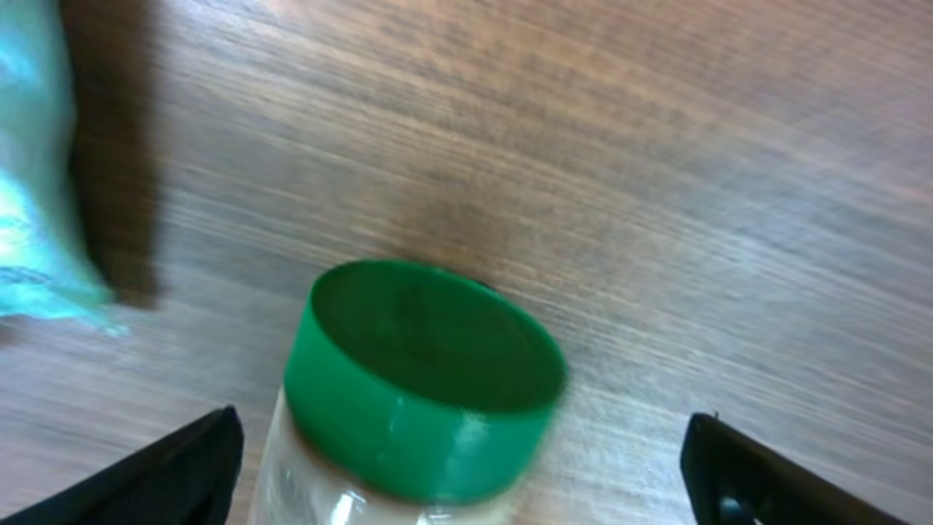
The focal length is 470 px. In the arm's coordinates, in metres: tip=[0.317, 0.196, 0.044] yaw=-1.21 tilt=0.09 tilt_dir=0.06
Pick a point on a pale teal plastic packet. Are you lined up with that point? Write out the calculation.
Pale teal plastic packet: at (53, 286)
Spot straight below the gripper: (457, 308)
Gap right in the image: about -0.110 m
Gap up in the image: about 0.015 m
Image right, in the arm's axes = (cos(yaw), sin(yaw)) = (cos(-1.21), sin(-1.21)) = (0.353, -0.936)
Image up, in the arm's axes = (-sin(yaw), cos(yaw)) = (0.936, 0.353)
Move = gap right * image right + gap up * image up = -0.110 * (0.353, -0.936) + 0.015 * (0.936, 0.353) = (-0.025, 0.108) m
Goal = tip + move = (0.317, 0.196) + (-0.025, 0.108) = (0.292, 0.304) m
Distance to move = sqrt((-0.025)^2 + 0.108^2) = 0.111 m
Lined up (within 0.02 m)? 0.111 >= 0.02, so no
